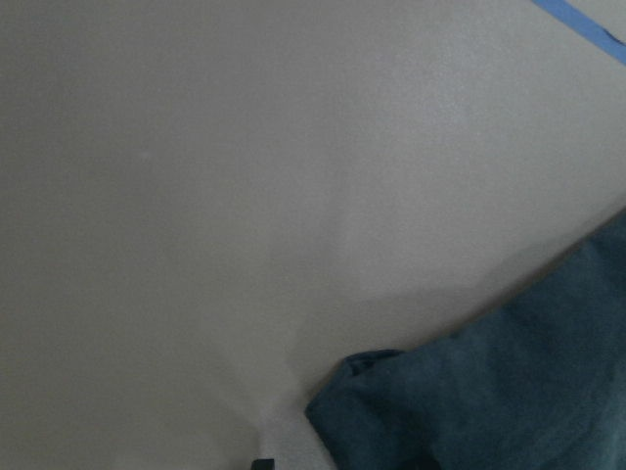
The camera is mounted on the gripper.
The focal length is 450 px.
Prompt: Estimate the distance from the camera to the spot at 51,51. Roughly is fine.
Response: ~14 centimetres.

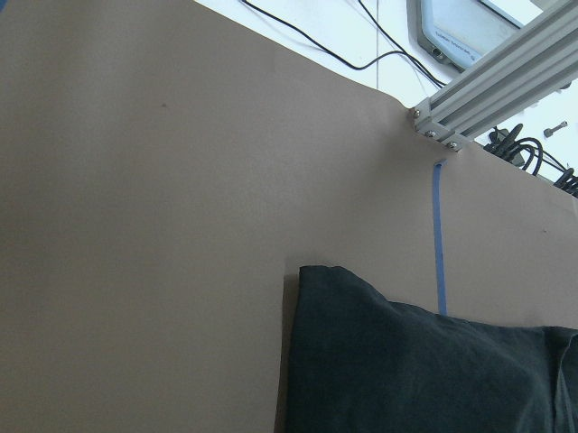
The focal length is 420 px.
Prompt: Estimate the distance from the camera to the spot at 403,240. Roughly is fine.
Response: ~39 centimetres.

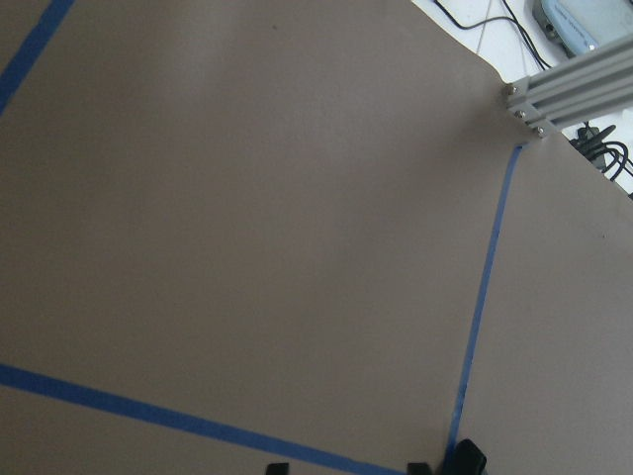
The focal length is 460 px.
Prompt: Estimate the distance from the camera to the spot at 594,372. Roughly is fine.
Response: ~51 centimetres.

